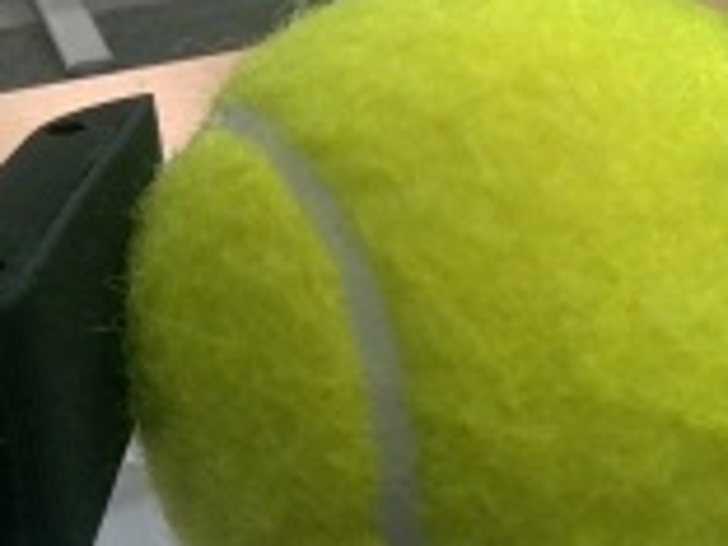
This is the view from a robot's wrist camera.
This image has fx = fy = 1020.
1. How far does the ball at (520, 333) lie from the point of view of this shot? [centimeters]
7.1 centimeters
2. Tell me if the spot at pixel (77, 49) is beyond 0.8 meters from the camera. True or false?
True
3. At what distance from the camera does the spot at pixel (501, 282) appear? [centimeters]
7.1 centimeters
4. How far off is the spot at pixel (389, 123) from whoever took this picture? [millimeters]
76 millimeters
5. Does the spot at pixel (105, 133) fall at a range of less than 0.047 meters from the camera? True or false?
False
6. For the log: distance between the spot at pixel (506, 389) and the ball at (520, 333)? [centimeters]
0.4 centimeters
